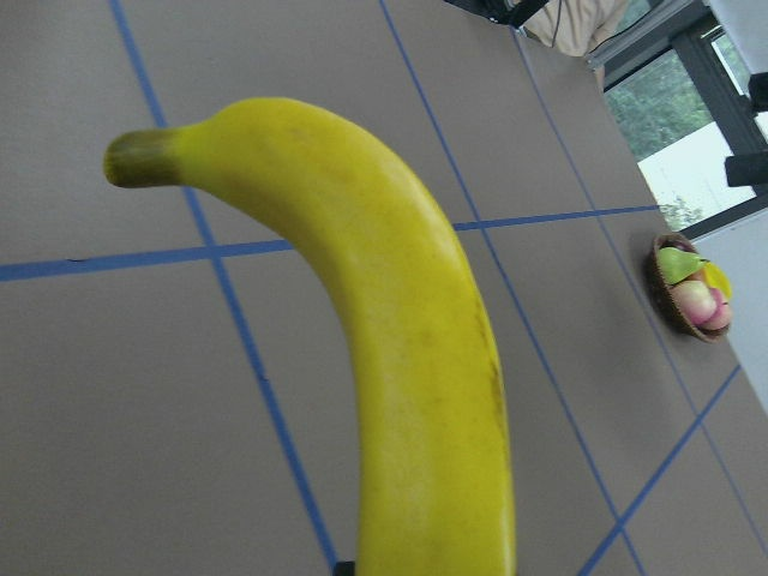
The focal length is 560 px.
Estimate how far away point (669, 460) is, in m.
0.824
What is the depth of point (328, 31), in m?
0.650
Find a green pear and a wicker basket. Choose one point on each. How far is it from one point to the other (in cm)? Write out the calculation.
Green pear: pixel (678, 263), depth ≈ 102.6 cm
Wicker basket: pixel (673, 315), depth ≈ 102.4 cm
Difference across the image ≈ 9.6 cm
Depth difference = 102.6 - 102.4 = 0.2 cm
Straight-line distance = √(difference across the image² + depth difference²) = √(9.6² + 0.2²) = 9.6 cm
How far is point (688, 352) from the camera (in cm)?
105.1
